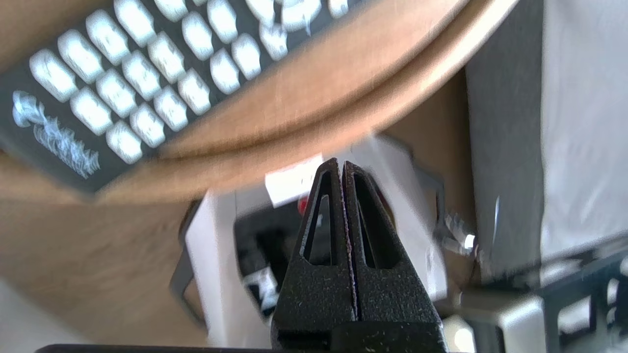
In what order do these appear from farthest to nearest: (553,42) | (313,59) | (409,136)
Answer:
(409,136) → (553,42) → (313,59)

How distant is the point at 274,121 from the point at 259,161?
21mm

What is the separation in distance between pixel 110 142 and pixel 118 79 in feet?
0.08

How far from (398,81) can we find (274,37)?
6.8 cm

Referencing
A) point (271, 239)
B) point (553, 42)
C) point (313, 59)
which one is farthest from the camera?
point (271, 239)

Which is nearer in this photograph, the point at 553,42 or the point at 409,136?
the point at 553,42

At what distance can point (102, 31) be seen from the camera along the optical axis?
0.10 meters

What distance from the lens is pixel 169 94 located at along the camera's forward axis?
117 millimetres

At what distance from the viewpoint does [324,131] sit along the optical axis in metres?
0.16

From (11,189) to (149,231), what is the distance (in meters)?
0.77

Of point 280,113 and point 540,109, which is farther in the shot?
point 540,109

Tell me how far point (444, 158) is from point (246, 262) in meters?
0.67

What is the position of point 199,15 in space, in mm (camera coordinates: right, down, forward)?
(-40, -58, 111)

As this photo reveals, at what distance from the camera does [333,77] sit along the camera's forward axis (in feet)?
0.51

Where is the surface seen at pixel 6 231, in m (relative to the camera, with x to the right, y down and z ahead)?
(-0.707, 0.114, 0.724)

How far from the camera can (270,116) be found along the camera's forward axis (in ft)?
0.51

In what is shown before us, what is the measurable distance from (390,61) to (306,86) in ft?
0.15

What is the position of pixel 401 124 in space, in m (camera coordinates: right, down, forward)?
(0.239, -0.155, 0.870)

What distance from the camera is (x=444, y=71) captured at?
15.5 cm

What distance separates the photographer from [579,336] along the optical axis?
365 millimetres

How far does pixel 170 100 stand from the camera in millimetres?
118

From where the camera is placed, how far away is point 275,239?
60.2 cm

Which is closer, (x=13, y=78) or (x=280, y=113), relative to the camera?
(x=13, y=78)
